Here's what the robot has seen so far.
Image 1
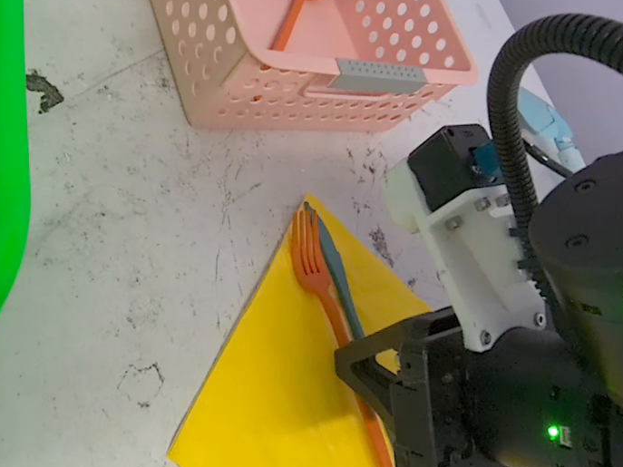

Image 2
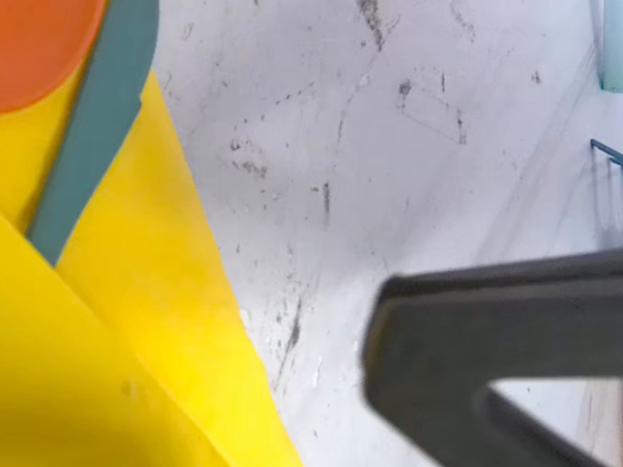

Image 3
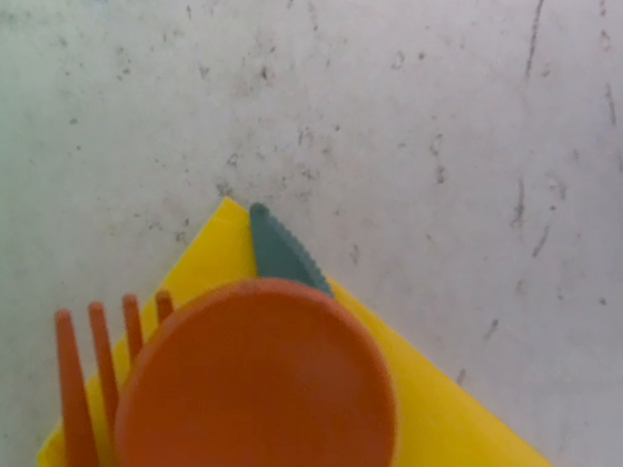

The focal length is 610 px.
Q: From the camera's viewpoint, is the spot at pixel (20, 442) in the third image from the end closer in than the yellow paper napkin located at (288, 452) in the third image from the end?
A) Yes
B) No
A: A
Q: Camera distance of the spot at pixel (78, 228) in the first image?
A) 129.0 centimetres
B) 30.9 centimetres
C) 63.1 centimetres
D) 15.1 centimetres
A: B
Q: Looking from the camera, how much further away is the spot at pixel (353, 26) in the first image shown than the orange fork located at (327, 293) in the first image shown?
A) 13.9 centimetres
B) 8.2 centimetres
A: A
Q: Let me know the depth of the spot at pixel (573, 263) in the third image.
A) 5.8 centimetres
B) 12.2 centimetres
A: B
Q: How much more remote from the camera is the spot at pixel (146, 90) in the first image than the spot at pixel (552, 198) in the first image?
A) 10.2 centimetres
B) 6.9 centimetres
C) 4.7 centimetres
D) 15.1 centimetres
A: D
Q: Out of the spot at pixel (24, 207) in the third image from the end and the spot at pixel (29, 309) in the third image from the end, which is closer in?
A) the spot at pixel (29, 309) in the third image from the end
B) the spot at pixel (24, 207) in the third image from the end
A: B
